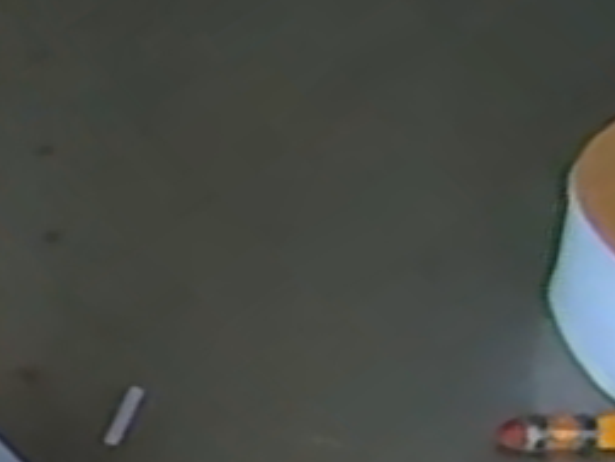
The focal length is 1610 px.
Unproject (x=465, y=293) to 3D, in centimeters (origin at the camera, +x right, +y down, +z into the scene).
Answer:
(3.6, 1.4, 37.3)

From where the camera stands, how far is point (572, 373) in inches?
14.17

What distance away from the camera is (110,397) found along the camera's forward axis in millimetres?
348

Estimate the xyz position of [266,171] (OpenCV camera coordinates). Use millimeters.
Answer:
(-10, -14, 380)

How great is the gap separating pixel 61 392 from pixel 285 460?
0.051m

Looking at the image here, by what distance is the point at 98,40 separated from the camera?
0.414m

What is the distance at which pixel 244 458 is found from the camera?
338 millimetres

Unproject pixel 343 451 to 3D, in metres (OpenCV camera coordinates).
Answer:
(0.008, 0.046, 0.341)

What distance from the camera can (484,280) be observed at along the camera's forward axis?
374mm

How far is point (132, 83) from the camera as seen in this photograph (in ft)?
1.322

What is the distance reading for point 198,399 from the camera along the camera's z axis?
34.7 centimetres

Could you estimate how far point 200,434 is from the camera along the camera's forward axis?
341 mm

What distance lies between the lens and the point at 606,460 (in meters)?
0.343
